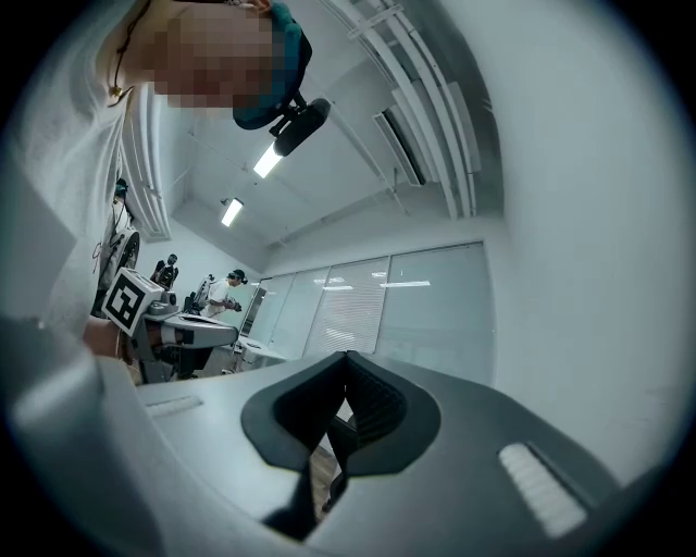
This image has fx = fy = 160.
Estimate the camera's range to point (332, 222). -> Estimated at 337 cm.
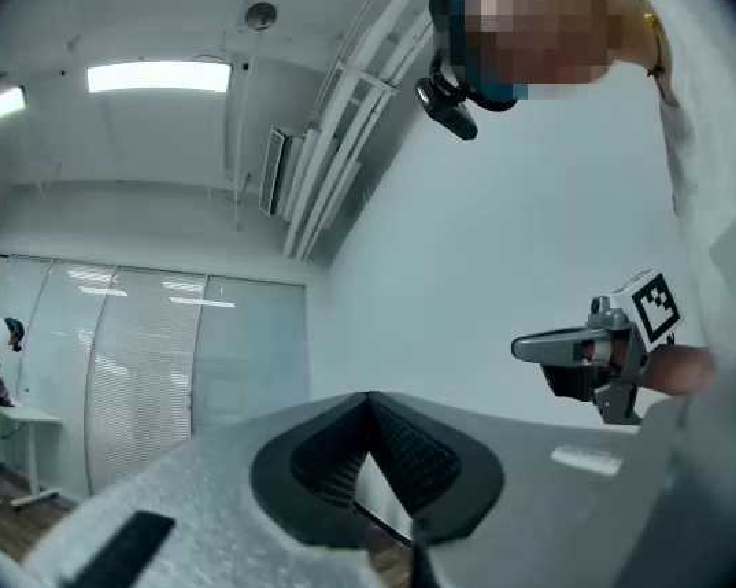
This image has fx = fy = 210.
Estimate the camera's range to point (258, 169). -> Estimated at 199 cm.
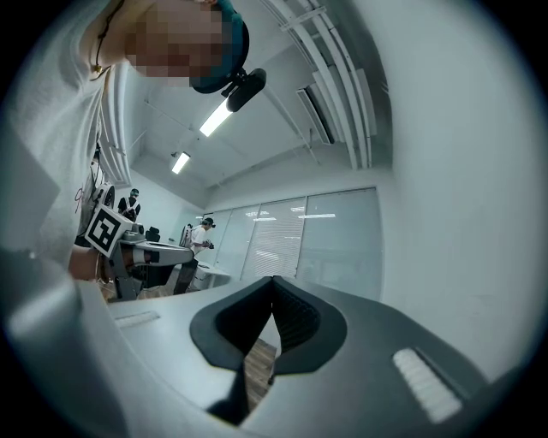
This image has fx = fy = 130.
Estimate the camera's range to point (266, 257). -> Estimated at 214 cm.
